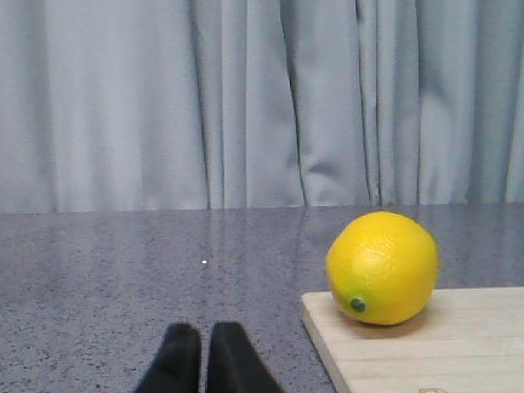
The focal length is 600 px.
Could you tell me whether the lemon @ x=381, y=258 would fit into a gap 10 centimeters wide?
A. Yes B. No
A. Yes
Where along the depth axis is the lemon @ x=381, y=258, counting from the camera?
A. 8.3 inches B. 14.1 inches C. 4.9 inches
B. 14.1 inches
